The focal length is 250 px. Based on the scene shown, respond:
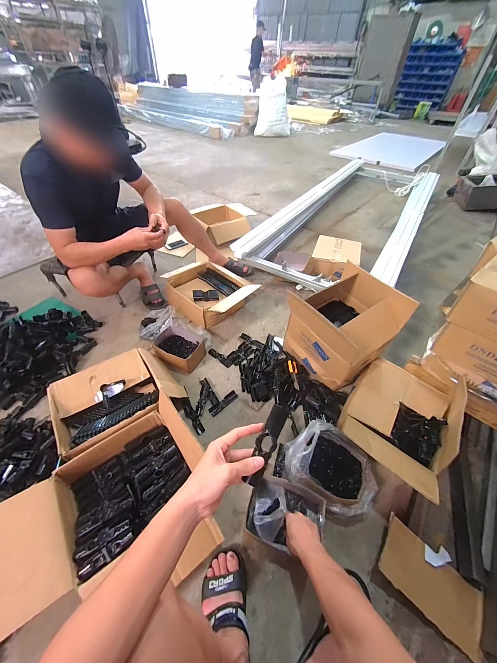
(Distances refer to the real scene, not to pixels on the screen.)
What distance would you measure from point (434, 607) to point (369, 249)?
173.3 centimetres

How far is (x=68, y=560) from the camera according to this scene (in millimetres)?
569

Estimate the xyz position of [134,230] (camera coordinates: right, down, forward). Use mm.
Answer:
(-416, -371, 914)

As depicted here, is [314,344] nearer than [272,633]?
No

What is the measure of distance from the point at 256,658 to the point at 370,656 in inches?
15.99

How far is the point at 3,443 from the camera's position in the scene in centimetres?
78.9

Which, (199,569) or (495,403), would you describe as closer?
(199,569)

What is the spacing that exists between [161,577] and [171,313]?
1044 millimetres

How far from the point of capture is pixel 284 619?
2.004 ft

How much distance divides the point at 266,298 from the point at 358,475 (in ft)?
3.115

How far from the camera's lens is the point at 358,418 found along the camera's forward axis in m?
0.821

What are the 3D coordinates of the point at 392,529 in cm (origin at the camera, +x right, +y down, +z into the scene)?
(38.5, 53.0, 66.9)

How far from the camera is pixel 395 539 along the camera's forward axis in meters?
0.655

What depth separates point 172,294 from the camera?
1.291m

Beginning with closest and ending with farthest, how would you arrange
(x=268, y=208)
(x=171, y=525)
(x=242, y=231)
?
1. (x=171, y=525)
2. (x=242, y=231)
3. (x=268, y=208)

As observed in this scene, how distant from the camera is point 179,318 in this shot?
49.87 inches

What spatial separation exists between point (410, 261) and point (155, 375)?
6.143ft

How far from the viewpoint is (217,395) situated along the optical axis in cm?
100.6

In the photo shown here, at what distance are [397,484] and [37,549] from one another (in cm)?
97.8

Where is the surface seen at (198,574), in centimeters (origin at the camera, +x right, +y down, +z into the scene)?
(-12.9, 63.3, 64.9)

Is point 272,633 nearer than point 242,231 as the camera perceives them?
Yes

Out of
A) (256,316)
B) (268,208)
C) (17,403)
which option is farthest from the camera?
(268,208)

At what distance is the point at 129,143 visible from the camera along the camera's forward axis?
33.02 inches
